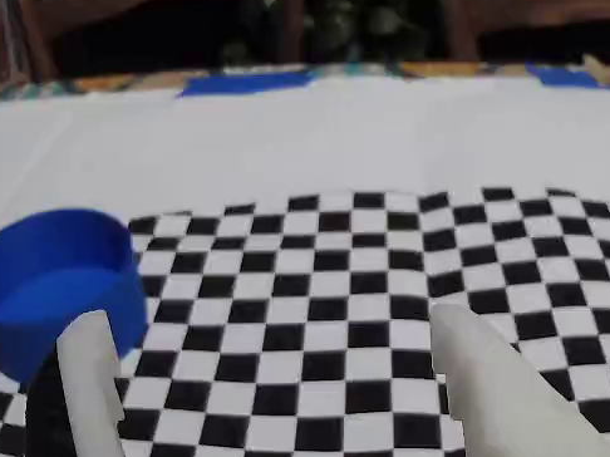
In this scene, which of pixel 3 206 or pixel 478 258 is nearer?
pixel 478 258

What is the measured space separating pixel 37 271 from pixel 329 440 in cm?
20.9

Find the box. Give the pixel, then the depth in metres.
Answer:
(52, 289), 0.368 metres

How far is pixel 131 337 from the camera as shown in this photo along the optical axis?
322 mm

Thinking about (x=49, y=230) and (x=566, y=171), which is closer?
(x=49, y=230)

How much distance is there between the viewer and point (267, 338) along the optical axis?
325 millimetres

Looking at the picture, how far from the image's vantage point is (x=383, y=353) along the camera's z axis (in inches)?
12.15

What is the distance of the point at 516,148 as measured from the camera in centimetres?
46.6

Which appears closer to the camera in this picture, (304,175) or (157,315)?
(157,315)

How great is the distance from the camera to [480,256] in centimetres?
36.3

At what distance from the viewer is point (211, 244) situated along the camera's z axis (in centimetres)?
39.5

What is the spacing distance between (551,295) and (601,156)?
171 mm

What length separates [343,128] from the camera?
0.509 metres

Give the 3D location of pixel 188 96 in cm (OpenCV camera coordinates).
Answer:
(-10.3, -11.5, 58.7)

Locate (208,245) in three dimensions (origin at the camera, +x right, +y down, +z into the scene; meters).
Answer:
(-0.056, 0.010, 0.395)

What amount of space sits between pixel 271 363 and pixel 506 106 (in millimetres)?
321

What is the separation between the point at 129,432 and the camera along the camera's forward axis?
0.908ft

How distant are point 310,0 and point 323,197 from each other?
0.660m
